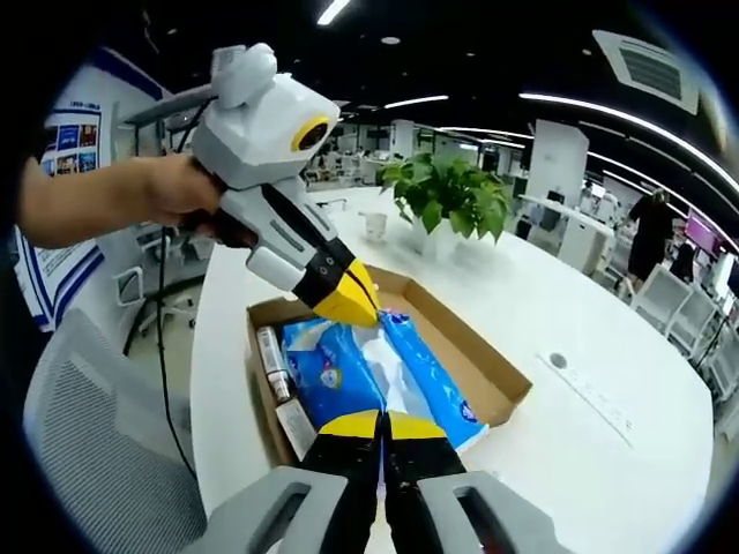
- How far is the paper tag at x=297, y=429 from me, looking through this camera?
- I'd say 8.0 inches.
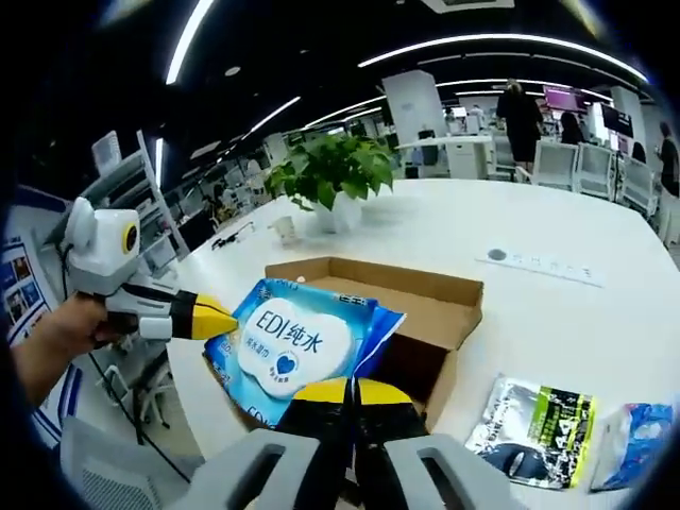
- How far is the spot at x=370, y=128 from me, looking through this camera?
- I'd say 198.6 inches.
